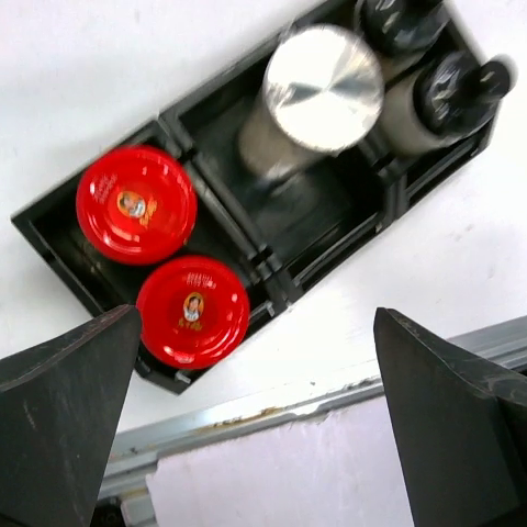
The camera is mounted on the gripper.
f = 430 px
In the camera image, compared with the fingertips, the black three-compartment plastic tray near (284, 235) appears higher.
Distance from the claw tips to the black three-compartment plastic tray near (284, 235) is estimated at 25 cm.
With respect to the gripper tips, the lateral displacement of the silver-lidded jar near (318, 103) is 3 cm to the right.
